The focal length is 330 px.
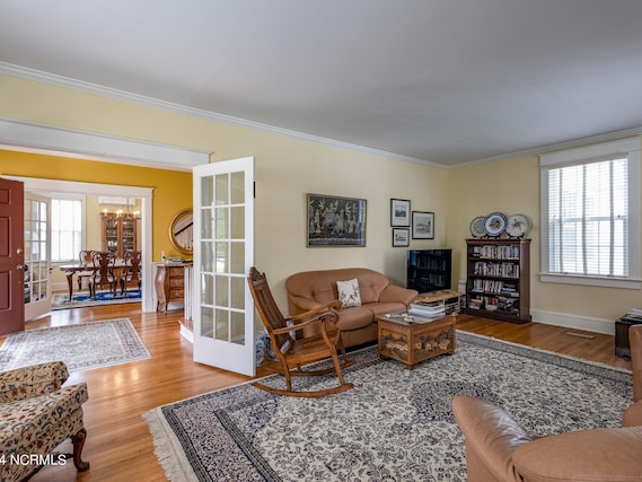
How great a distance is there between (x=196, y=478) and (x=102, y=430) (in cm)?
94

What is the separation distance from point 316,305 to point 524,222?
3.70 meters

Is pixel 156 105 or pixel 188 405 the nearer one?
pixel 188 405

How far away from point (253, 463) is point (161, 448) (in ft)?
1.99

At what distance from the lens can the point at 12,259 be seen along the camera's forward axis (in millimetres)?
4642

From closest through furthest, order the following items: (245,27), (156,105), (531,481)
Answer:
1. (531,481)
2. (245,27)
3. (156,105)

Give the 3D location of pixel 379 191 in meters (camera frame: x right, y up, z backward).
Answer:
(0.94, 0.79, -5.33)

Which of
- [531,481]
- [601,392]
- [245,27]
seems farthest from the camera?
[601,392]

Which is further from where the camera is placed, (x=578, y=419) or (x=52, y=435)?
(x=578, y=419)

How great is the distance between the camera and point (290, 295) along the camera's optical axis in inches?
163

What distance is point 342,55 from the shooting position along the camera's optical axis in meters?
2.53

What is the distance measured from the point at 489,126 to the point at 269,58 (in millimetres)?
2913

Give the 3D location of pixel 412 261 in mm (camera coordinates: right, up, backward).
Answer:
(1461, -323, -5310)

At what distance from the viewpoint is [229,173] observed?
3351 millimetres

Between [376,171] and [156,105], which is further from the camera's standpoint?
[376,171]

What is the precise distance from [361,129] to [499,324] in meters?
3.49

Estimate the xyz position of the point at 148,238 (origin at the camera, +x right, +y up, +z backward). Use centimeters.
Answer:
(-319, 4, -623)

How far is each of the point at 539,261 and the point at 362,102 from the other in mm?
3802

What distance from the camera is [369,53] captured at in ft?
8.20

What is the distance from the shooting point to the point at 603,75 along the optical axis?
2785 millimetres

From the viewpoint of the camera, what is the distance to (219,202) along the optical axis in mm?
3464

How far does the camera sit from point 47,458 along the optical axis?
185 cm

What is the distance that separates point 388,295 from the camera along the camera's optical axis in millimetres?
4591
